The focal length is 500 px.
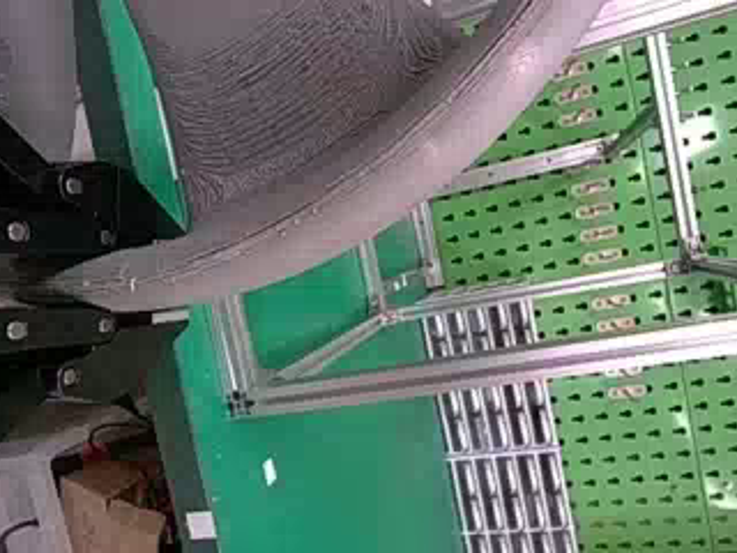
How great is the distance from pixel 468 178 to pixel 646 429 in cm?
67.2

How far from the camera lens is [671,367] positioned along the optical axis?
1026 millimetres

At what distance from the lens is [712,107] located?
3.161 ft

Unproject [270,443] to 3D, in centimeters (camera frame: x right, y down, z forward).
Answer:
(-8.1, 13.9, 41.6)

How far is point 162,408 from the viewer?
338mm

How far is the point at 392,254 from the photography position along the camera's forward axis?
0.908 m

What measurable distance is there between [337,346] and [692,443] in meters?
0.919

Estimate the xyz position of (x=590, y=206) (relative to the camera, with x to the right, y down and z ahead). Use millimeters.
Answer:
(476, -151, 1045)

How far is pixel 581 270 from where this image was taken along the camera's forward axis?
1063 millimetres

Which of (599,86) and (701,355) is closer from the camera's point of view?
(701,355)

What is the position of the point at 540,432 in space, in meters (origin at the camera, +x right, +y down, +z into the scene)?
(0.339, 0.307, 0.963)

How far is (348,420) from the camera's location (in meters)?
0.586

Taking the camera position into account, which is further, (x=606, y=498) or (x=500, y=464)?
(x=606, y=498)

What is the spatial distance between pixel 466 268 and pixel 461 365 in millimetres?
833

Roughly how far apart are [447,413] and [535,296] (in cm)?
43.1

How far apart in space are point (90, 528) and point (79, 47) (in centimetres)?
75.6

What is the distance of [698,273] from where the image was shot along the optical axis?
1.833ft

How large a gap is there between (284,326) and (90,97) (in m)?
0.240

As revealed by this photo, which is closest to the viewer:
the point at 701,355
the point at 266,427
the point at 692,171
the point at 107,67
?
the point at 701,355

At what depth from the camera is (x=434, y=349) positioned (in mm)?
1016

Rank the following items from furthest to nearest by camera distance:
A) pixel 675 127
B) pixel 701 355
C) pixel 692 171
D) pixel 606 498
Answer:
1. pixel 606 498
2. pixel 692 171
3. pixel 675 127
4. pixel 701 355

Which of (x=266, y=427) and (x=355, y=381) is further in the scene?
(x=266, y=427)

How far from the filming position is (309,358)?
1.549 feet
